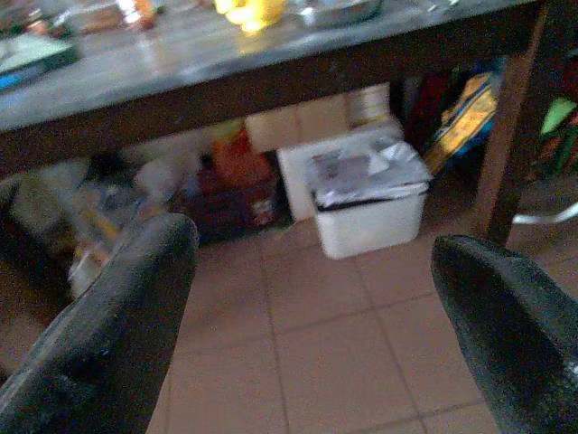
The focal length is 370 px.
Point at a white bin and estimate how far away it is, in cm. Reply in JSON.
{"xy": [352, 231], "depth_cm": 105.0}
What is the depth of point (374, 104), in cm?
112.4
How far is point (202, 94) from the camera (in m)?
0.515
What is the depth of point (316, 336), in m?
0.947
